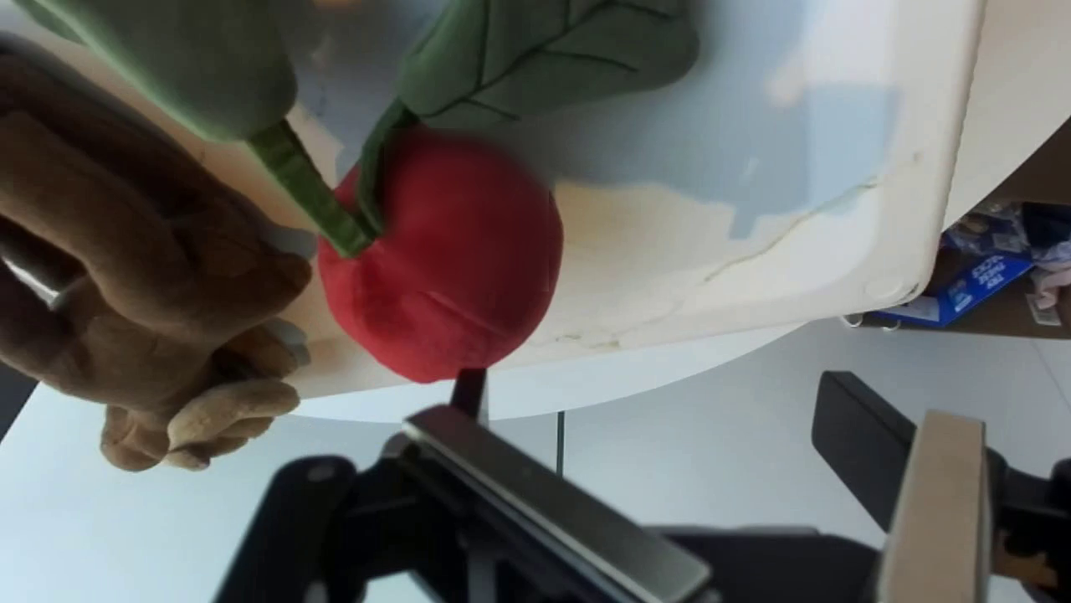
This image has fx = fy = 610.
Query: Claim one: the radish at column 444, row 259 sits left of the brown animal at column 126, row 276. Claim two: the radish at column 444, row 259 sits right of the brown animal at column 126, row 276. Which claim is false, the second claim or the first claim?
Result: The first claim.
Query: Counting sideways only, which of the radish at column 444, row 259 or the brown animal at column 126, row 276 sits farther from the left side of the frame?
Result: The radish.
